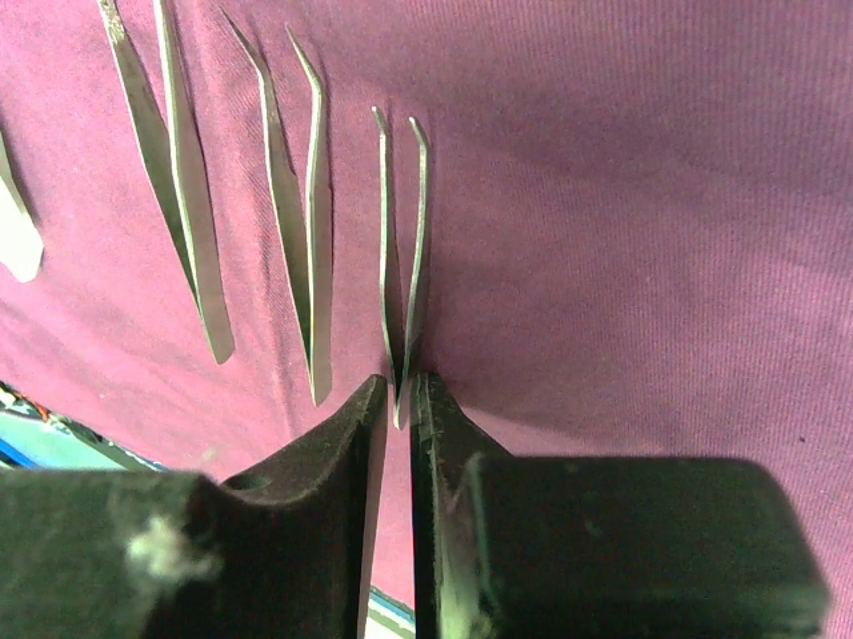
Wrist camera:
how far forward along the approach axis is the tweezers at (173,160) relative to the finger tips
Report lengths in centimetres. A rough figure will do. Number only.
3
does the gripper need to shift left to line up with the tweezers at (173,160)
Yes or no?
yes
